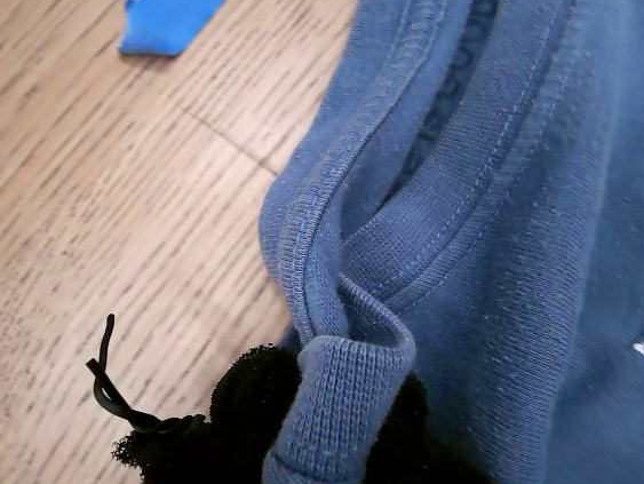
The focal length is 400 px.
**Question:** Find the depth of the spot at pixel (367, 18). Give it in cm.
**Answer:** 10.9

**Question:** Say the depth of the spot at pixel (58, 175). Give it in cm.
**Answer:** 11.0

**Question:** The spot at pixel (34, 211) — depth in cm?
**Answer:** 10.8

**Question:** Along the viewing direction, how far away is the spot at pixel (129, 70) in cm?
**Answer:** 11.4

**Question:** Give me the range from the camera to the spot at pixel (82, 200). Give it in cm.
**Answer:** 10.9

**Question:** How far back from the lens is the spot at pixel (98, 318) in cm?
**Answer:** 10.3

